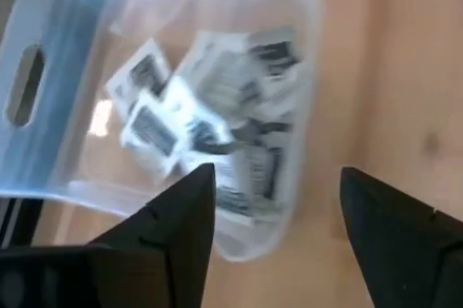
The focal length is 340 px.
### For this frame, decide whether the end effector is aligned with the white packet @ column 143, row 74 to within 50 mm. (yes/no)
no

### How far does the hand need to go straight ahead to be even with the white packet @ column 143, row 74, in millimetres?
161

